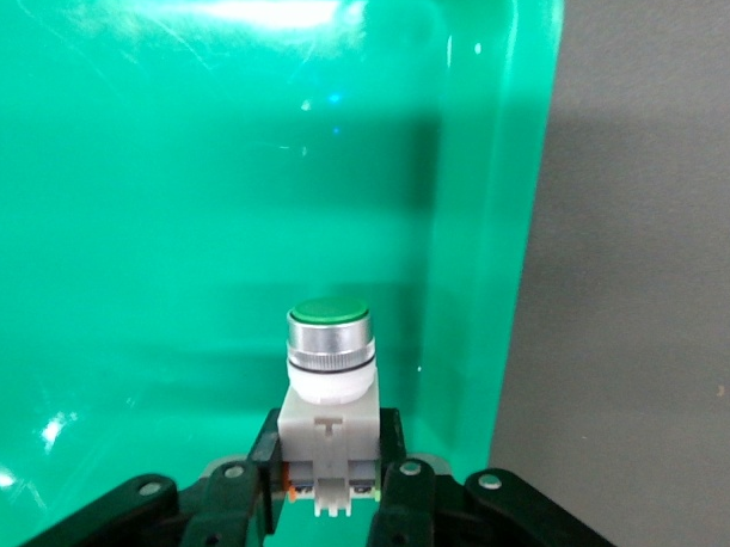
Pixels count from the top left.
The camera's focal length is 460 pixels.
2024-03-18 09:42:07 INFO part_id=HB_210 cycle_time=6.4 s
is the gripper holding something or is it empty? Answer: holding something
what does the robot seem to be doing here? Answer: picking or placing a push button
Compute the depth of pixel (x=175, y=428) in camera coordinates. Use cm. Reply in plain English. Answer: Pixel (x=175, y=428) sits about 20.8 centimetres away.
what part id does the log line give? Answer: the part id in the log is HB_210.
For this image, is the green tray at (x=159, y=168) less than 30 centimetres away from the camera? Yes or no? Answer: yes
How far away does pixel (x=130, y=529) sit from the point where this was shot? Use cm. Reply in plain English. Answer: I'd estimate 9.8 centimetres.
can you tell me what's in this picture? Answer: a black two-fingered gripper is holding a push button with a green cap and a silver ring over a shiny green tray on a grey surface.
